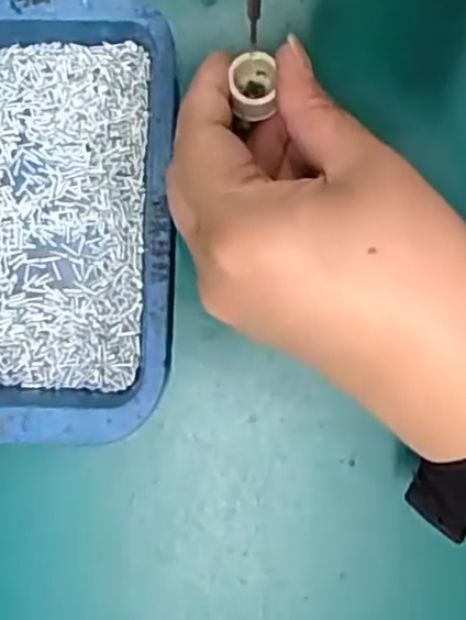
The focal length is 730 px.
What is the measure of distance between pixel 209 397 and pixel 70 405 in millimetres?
50

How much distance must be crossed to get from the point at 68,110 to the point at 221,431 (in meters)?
0.132

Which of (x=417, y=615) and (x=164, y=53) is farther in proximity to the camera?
(x=417, y=615)

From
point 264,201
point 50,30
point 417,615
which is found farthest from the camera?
point 417,615

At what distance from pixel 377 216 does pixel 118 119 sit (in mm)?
112

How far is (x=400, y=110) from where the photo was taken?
0.280 metres

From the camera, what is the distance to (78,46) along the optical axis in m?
0.267

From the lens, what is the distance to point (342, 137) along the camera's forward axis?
0.732 feet

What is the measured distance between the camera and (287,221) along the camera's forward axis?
0.658ft

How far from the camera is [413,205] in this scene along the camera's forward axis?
213 mm

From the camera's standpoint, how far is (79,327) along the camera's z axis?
10.65 inches

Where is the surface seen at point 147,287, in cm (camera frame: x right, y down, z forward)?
(-2.9, -0.8, 25.4)

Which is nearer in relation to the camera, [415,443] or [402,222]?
[402,222]

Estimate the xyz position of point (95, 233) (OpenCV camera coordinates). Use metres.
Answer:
(-0.051, -0.029, 0.272)

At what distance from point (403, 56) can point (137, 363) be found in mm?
156

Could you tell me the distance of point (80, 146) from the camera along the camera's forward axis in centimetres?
26.9

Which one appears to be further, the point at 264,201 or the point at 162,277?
the point at 162,277

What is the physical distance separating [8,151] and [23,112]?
0.052ft

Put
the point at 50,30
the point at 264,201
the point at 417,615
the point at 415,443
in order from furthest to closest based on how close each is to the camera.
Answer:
the point at 417,615 → the point at 50,30 → the point at 415,443 → the point at 264,201

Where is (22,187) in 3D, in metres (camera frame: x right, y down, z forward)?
(-0.079, -0.046, 0.272)

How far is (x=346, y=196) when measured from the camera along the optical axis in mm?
209

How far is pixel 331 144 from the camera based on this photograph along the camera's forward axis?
22.4 centimetres

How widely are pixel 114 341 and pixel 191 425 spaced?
0.137 feet
